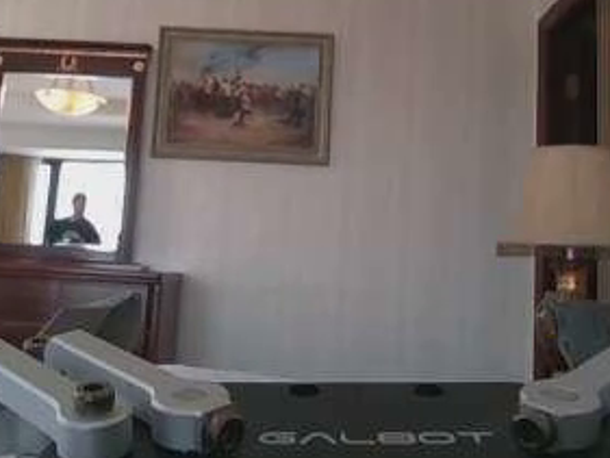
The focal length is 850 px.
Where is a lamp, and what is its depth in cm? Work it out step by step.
Location: (572, 215)
Edge pixels: (534, 150), (587, 273)
Size in pixels = sqrt((587 - 534)**2 + (273 - 150)**2) = 134 px
Actual size ~ 39.5 cm
Distance = focal length * actual size / size in pixels = 850 * 39.5 / 134 = 250.6 cm
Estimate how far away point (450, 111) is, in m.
3.924
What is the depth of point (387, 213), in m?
3.843
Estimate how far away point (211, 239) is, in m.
3.831
